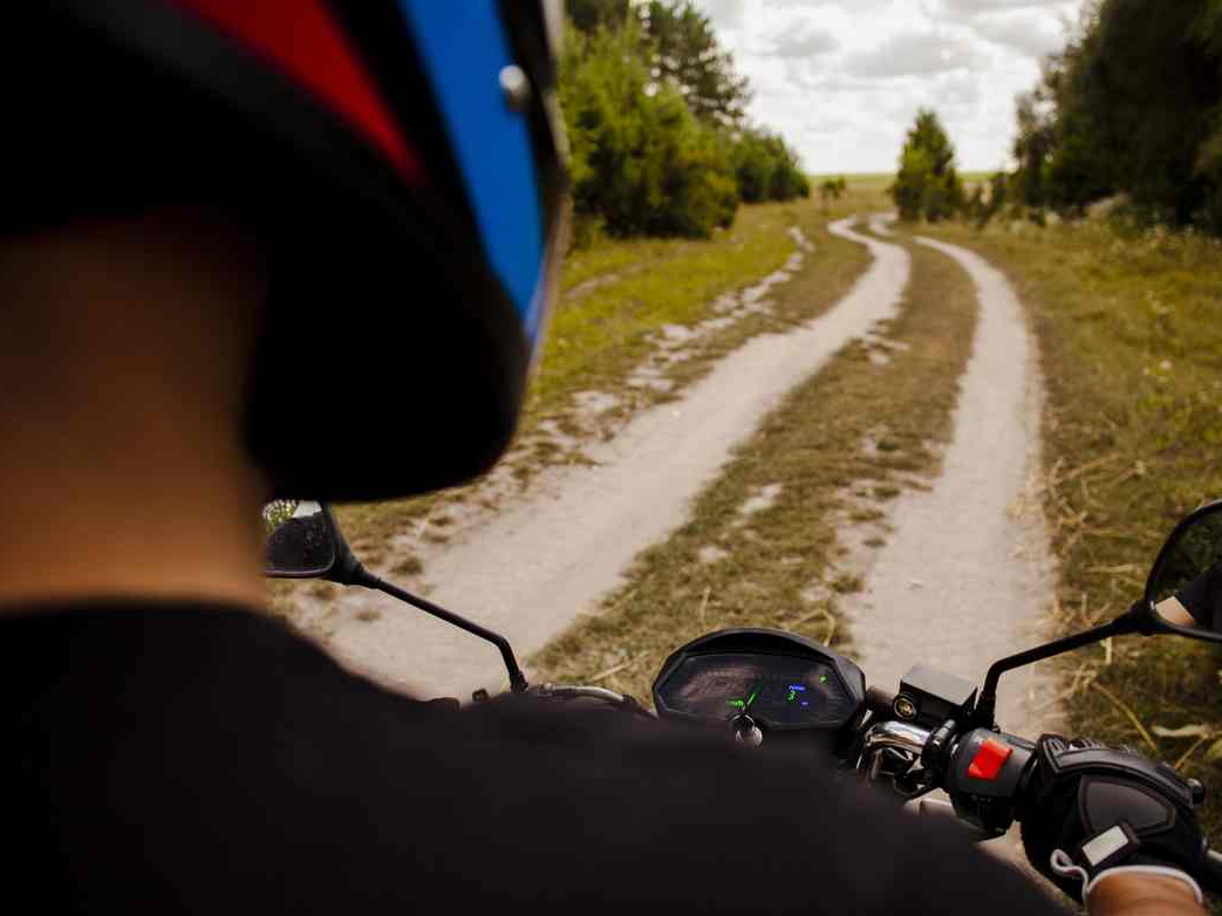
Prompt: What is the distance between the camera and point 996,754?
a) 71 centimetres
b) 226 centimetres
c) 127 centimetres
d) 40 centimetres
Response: a

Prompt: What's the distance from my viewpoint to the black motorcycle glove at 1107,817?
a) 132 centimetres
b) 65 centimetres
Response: b

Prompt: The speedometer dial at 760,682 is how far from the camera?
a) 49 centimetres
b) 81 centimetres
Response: b

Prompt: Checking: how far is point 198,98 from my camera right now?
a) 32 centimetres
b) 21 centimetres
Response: a

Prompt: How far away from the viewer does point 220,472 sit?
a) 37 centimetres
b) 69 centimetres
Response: a

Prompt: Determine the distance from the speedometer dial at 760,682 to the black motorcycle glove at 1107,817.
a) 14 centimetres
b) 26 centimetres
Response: b

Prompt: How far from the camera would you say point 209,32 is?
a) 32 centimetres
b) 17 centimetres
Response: a

